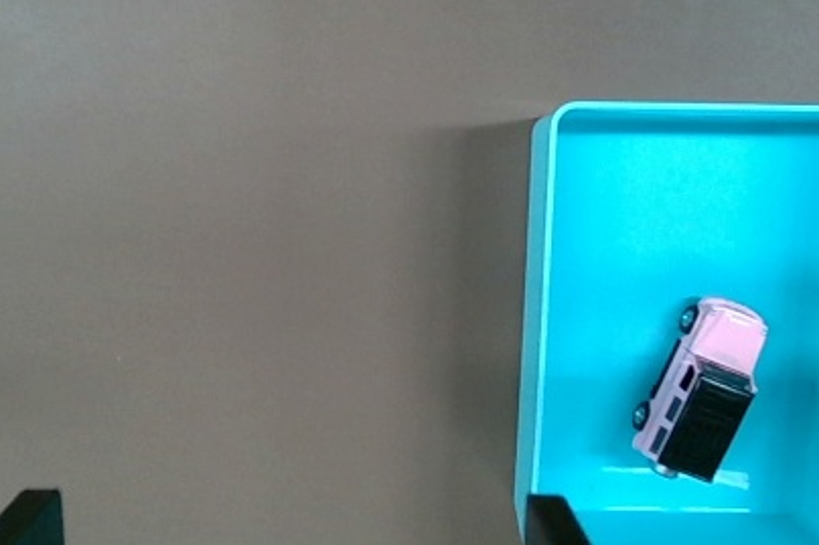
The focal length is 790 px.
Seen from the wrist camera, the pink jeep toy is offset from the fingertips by 22.9 cm to the right.
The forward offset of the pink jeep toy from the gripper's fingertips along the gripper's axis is 32.7 cm.
